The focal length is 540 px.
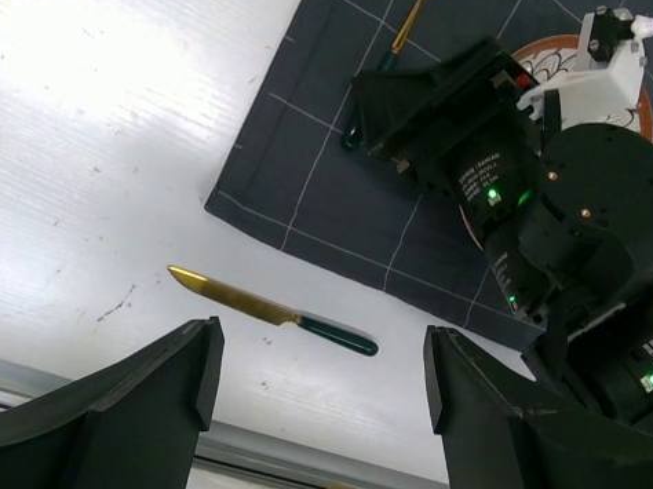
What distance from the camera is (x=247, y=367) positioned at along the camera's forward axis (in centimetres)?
46.3

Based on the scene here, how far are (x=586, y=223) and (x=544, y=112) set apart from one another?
0.11 meters

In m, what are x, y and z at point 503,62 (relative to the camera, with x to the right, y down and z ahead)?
(0.100, -0.102, 0.306)

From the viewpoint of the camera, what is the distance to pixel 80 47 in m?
0.38

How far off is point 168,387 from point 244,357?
1.159ft

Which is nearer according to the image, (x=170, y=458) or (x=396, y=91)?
(x=170, y=458)

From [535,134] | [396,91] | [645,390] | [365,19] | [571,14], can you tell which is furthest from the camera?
[571,14]

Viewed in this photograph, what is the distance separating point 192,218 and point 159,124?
0.239 feet

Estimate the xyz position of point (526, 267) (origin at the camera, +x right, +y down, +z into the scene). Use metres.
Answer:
(0.111, 0.013, 0.295)

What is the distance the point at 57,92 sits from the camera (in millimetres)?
381

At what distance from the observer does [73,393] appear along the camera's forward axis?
3.70 inches

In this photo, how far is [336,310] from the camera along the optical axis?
476 millimetres

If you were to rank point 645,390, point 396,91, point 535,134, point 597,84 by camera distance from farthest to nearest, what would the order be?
point 396,91 → point 535,134 → point 597,84 → point 645,390

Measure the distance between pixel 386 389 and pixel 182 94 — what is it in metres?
0.31

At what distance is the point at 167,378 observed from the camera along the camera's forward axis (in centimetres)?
11.5

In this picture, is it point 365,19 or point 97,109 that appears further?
point 365,19

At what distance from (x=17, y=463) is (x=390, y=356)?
45.6 centimetres

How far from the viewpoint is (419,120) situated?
33.3 cm

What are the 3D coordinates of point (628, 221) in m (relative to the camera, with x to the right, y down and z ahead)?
(0.127, -0.010, 0.224)

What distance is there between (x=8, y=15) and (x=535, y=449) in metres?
0.42

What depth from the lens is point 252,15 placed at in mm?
406

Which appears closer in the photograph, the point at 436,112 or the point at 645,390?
the point at 645,390

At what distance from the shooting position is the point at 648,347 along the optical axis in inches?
10.30
